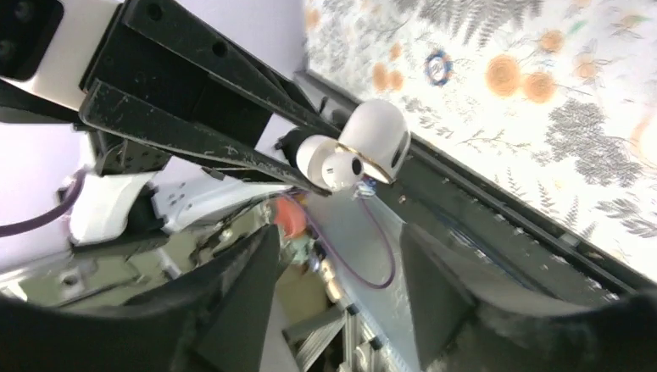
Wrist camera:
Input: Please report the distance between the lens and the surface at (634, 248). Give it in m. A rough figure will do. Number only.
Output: 0.29
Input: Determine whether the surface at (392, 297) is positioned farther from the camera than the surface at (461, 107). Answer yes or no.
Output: yes
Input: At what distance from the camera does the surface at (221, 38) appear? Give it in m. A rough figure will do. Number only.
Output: 0.19
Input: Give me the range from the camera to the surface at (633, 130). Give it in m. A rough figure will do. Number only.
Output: 0.26
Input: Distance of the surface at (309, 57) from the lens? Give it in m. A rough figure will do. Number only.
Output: 0.75
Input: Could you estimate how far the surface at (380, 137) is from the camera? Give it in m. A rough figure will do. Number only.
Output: 0.16
